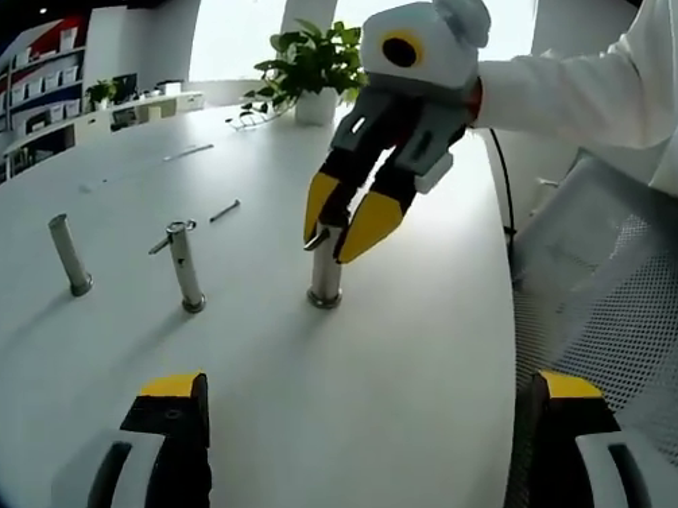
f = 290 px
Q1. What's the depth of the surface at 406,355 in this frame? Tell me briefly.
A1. The z-distance from the camera to the surface at 406,355 is 0.174 m.

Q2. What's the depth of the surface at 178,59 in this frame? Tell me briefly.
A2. The z-distance from the camera to the surface at 178,59 is 3.176 m.

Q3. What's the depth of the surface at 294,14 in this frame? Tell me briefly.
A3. The z-distance from the camera to the surface at 294,14 is 2.143 m.

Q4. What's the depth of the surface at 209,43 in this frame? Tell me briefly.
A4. The z-distance from the camera to the surface at 209,43 is 2.852 m.

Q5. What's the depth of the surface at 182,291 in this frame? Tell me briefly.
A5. The z-distance from the camera to the surface at 182,291 is 0.172 m.

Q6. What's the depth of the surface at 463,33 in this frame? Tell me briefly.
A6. The z-distance from the camera to the surface at 463,33 is 0.123 m.

